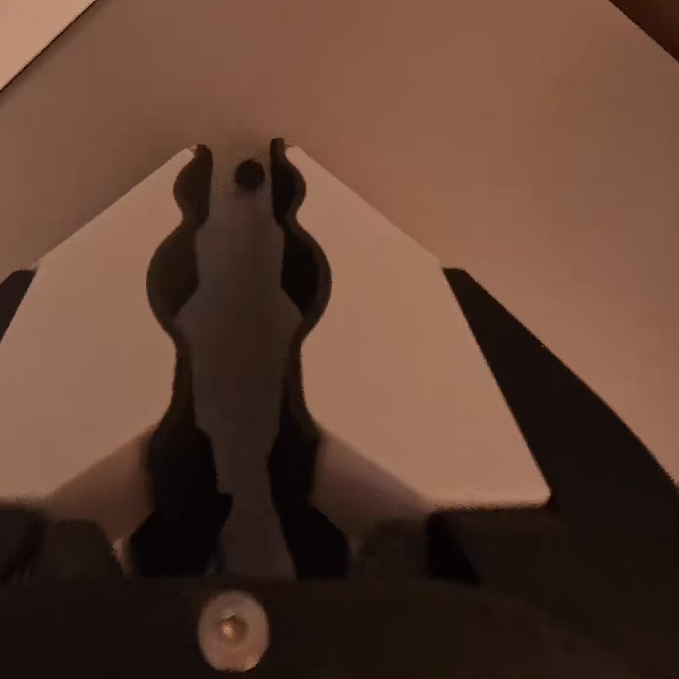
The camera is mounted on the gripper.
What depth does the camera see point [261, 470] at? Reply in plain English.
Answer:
Close to 169 mm.
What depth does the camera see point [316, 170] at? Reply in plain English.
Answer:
Close to 117 mm.
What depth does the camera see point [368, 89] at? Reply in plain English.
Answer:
Close to 156 mm.
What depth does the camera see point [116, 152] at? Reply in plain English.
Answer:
Close to 153 mm.
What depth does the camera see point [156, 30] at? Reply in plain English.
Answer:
Close to 148 mm.
